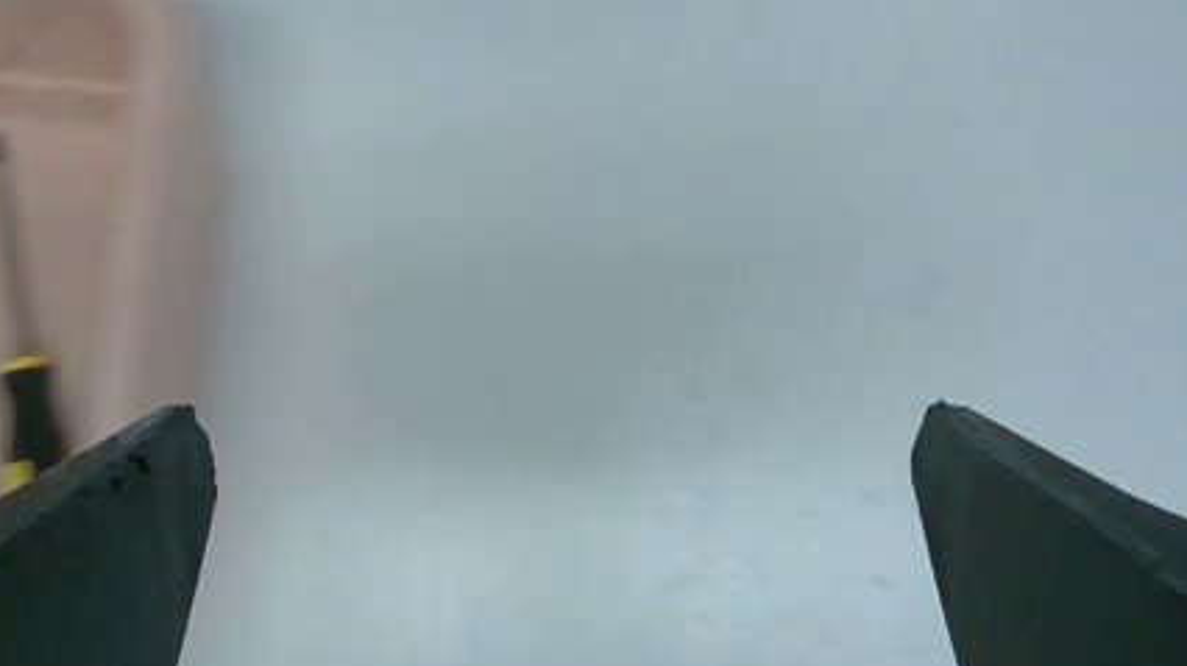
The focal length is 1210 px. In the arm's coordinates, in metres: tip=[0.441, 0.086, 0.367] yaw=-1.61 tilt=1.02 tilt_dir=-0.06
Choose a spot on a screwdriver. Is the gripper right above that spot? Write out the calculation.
Screwdriver: pixel (29, 374)
Going straight down, the gripper lands at: (550, 436)
Gap right in the picture ≈ -0.213 m
Gap up in the picture ≈ 0.026 m
Picture right, in the arm's axes = (cos(yaw), sin(yaw)) = (cos(-1.61), sin(-1.61)) = (-0.039, -0.999)
Picture up, in the arm's axes = (-sin(yaw), cos(yaw)) = (0.999, -0.039)
Move = gap right * picture right + gap up * picture up = -0.213 * (-0.039, -0.999) + 0.026 * (0.999, -0.039) = (0.034, 0.212) m
Goal = tip + move = (0.441, 0.086) + (0.034, 0.212) = (0.475, 0.298) m
Distance to move = sqrt(0.034^2 + 0.212^2) = 0.215 m
Lined up (within 0.02 m)? 0.215 >= 0.02, so no
